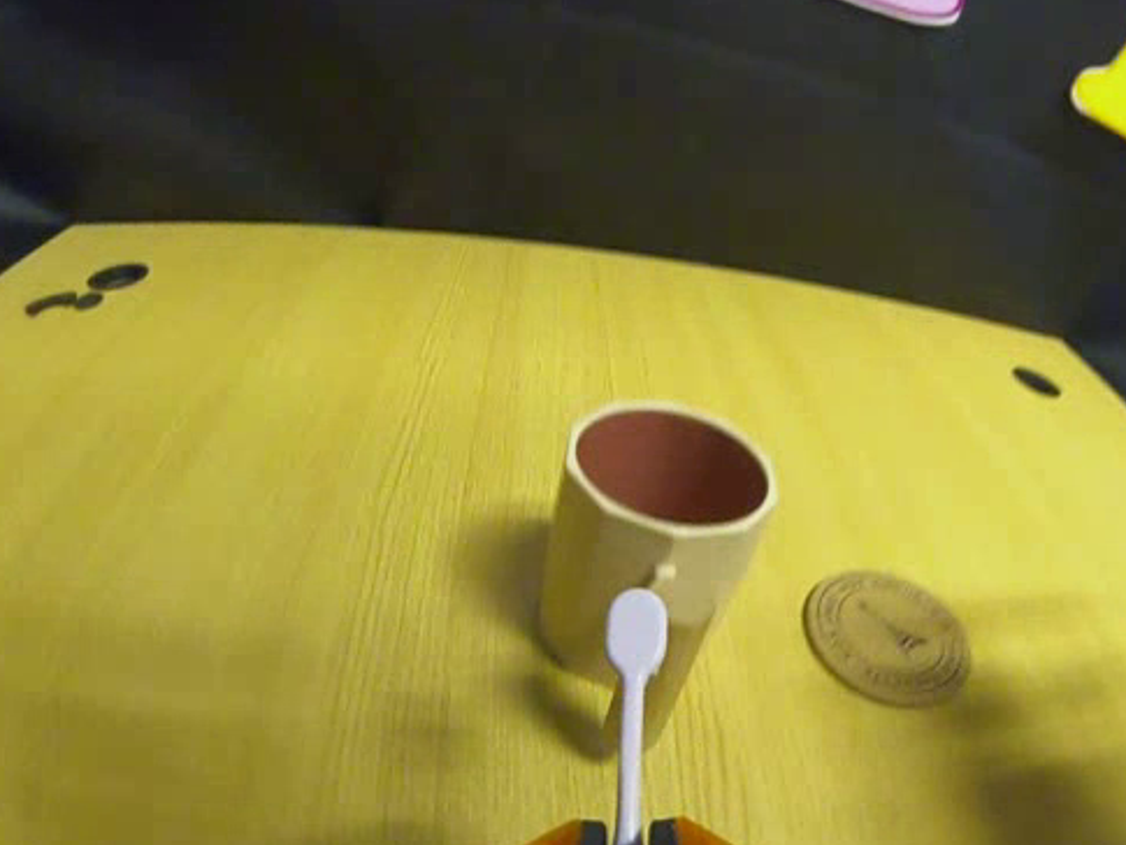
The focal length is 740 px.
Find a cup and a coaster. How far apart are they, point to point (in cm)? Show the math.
Cup: at (655, 546), depth ≈ 23.1 cm
Coaster: at (885, 639), depth ≈ 34.1 cm
Difference in the image plane ≈ 12.9 cm
Depth difference = 34.1 - 23.1 = 11.0 cm
Distance = sqrt(difference in the image plane^2 + depth difference^2) = sqrt(12.9^2 + 11.0^2) = 17.0 cm
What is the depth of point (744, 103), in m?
0.516
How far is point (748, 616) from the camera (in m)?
0.340
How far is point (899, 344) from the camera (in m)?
0.613
